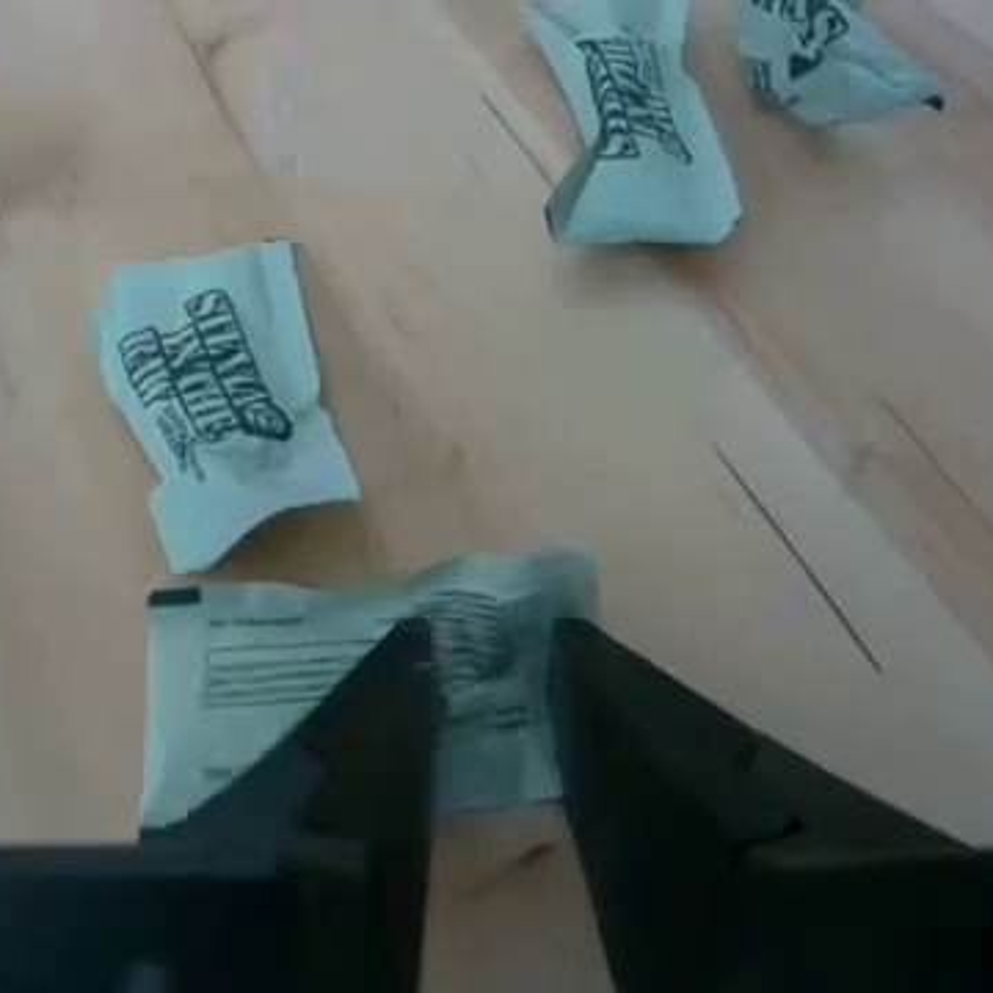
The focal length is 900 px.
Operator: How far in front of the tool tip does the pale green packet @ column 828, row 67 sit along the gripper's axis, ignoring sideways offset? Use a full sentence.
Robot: The forward distance from the fingertips along the gripper's axis to the pale green packet @ column 828, row 67 is 4.9 cm.
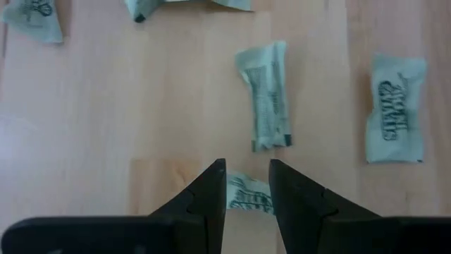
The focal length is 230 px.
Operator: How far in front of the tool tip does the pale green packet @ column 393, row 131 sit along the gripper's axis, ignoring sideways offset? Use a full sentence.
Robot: The forward distance from the fingertips along the gripper's axis to the pale green packet @ column 393, row 131 is 2.0 cm.
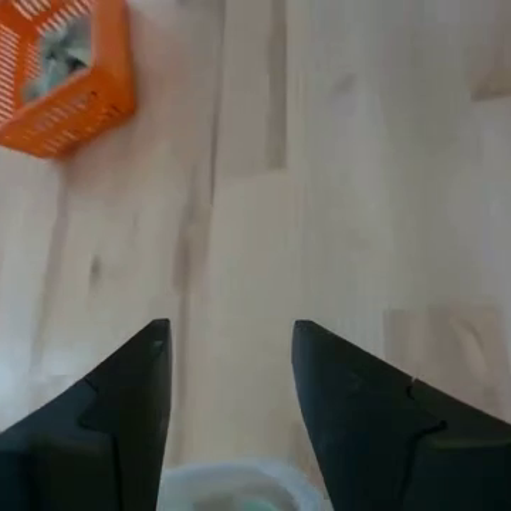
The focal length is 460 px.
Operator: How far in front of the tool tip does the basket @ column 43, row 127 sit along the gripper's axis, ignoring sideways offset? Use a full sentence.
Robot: The forward distance from the fingertips along the gripper's axis to the basket @ column 43, row 127 is 22.8 cm.
